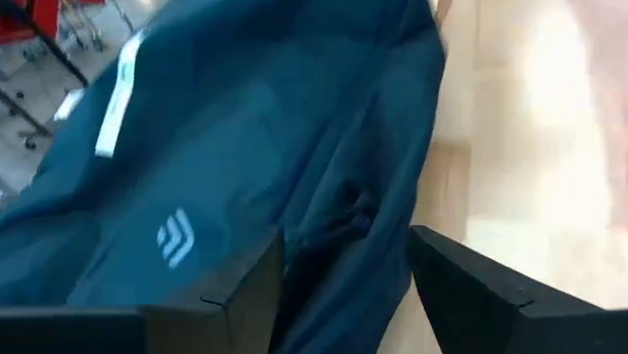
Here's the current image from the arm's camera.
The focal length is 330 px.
Query: Tell me the distance from the viewpoint to the point at (262,117). Use millimeters.
Result: 220 millimetres.
Query: Estimate how far the point at (622,98) lies from the point at (156,54) in the physical scene. Use millimeters.
Result: 365 millimetres.
Query: Which is the closer of the two, the point at (407,329) or the point at (187,92)?
Result: The point at (407,329).
Query: Who's farther from the camera here, the point at (332,301) or the point at (622,98)?
Result: The point at (622,98).
Query: In three-dimensional space, how far apart are the point at (332,301) and the point at (187,92), in millimeters?
Result: 202 millimetres.
Query: Can you tell me which is farther away, the point at (396,268) or the point at (156,54)?
Result: The point at (156,54).
Query: how far apart the point at (262,117) and the point at (396,268)
Use millimeters.
Result: 127 millimetres.
